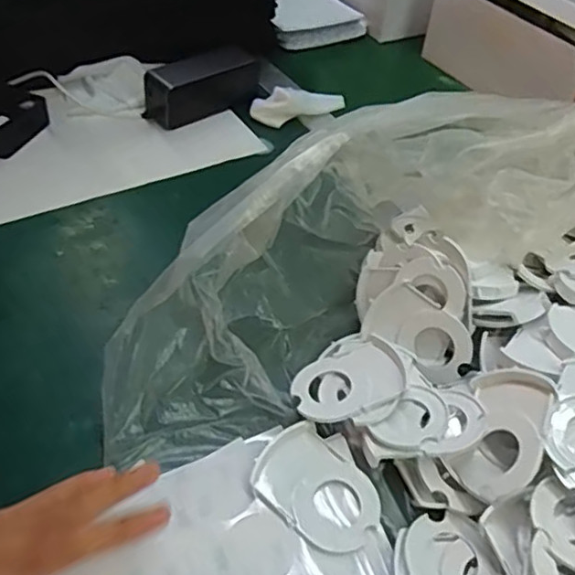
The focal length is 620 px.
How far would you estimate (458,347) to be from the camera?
0.465 meters

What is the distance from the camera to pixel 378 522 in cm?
40.1

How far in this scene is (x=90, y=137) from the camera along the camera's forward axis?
65.0cm

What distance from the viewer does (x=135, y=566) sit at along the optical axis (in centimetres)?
36.2

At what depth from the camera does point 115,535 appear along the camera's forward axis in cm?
33.5

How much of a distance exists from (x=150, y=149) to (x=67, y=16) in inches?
6.85

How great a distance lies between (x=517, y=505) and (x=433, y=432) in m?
0.061

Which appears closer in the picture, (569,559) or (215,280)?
(569,559)

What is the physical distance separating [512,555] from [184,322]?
0.248 metres

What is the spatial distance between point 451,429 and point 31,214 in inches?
15.80

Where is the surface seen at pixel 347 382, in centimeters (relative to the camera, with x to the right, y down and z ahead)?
(4.2, 6.4, 44.5)

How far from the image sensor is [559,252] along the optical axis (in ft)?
1.638

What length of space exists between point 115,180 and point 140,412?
0.870ft

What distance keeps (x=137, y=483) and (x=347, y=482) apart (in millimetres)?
132

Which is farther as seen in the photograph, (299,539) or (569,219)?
(569,219)

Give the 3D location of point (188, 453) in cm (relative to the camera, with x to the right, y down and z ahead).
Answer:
(-6.4, 10.6, 42.6)

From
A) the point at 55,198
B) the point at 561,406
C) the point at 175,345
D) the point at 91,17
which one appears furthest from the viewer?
the point at 91,17

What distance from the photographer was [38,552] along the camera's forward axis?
0.333 m

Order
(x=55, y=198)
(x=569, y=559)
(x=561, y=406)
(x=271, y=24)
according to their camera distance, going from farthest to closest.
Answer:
1. (x=271, y=24)
2. (x=55, y=198)
3. (x=561, y=406)
4. (x=569, y=559)

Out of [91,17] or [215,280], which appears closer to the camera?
[215,280]

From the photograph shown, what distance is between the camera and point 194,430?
0.433 meters

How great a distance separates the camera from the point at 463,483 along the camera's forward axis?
1.314 ft

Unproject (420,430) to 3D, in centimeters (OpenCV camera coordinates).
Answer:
(8.6, 8.9, 41.4)
